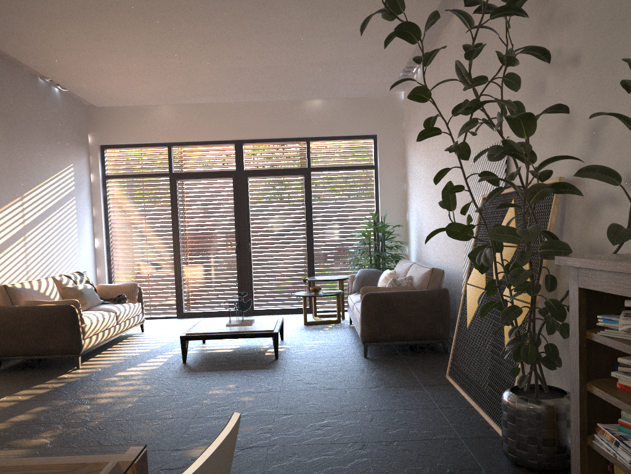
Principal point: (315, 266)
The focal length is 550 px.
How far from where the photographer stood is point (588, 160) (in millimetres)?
3066

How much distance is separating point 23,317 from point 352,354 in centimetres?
345

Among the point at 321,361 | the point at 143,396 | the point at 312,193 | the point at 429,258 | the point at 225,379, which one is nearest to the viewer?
the point at 143,396

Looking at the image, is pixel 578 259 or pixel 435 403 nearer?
pixel 578 259

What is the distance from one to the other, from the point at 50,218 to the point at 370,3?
16.7 feet

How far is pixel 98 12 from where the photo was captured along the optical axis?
5.01m

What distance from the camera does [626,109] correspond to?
8.81 ft

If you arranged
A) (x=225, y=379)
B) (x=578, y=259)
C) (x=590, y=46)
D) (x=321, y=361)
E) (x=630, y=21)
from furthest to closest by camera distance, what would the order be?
1. (x=321, y=361)
2. (x=225, y=379)
3. (x=590, y=46)
4. (x=630, y=21)
5. (x=578, y=259)

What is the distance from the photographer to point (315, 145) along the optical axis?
29.7 ft

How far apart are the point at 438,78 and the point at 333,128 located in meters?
2.67

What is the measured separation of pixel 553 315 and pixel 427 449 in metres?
1.17

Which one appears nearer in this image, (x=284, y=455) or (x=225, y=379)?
(x=284, y=455)

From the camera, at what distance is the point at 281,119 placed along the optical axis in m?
8.86

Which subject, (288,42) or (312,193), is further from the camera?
(312,193)

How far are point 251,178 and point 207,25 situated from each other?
378cm

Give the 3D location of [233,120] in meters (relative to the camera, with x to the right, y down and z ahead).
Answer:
(-1.33, -2.37, 8.86)

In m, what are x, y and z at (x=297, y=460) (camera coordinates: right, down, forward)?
(-0.10, 1.13, 3.18)

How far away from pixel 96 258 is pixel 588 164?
784 centimetres

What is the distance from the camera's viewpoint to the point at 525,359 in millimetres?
2793

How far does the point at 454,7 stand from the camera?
5.53 meters

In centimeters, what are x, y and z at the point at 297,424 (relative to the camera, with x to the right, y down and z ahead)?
(-12, 109, 380)

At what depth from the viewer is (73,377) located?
5.38m

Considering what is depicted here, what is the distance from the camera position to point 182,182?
9.08 m
